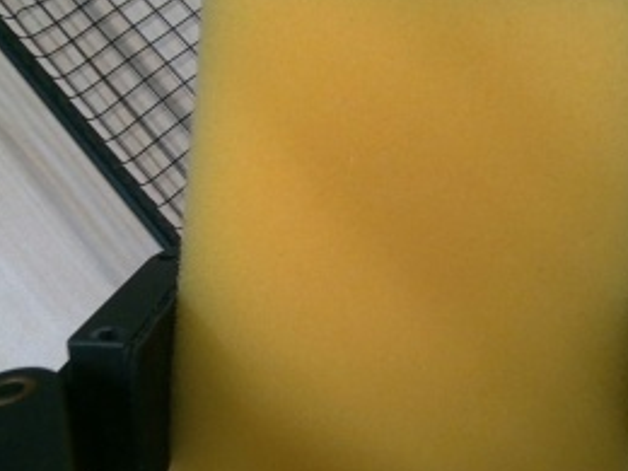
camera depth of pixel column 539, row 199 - 6.9 centimetres
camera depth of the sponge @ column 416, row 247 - 7.0 centimetres
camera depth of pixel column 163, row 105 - 24.0 centimetres
